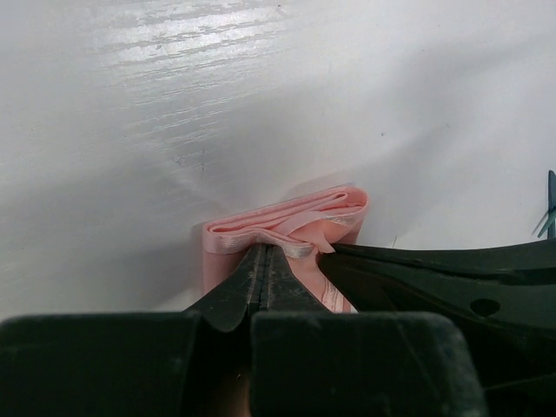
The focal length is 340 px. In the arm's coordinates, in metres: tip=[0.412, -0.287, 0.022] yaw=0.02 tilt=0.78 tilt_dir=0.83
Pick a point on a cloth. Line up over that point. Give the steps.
Cloth: pixel (301, 225)
Spot straight below the gripper: (257, 243)
Error right in the image ≈ 0.019 m
Error up in the image ≈ 0.008 m
Image right, in the arm's axes = (cos(yaw), sin(yaw)) = (cos(0.02), sin(0.02)) = (1.000, 0.020)
Image up, in the arm's axes = (-sin(yaw), cos(yaw)) = (-0.020, 1.000)
Move = error right × image right + error up × image up = 0.019 × (1.000, 0.020) + 0.008 × (-0.020, 1.000) = (0.019, 0.008) m
New position = tip + move = (0.412, -0.287) + (0.019, 0.008) = (0.431, -0.279) m
Distance to move = √(0.019² + 0.008²) = 0.021 m
Lined up before the move (within 0.02 m)? 0.021 ≥ 0.02, so no
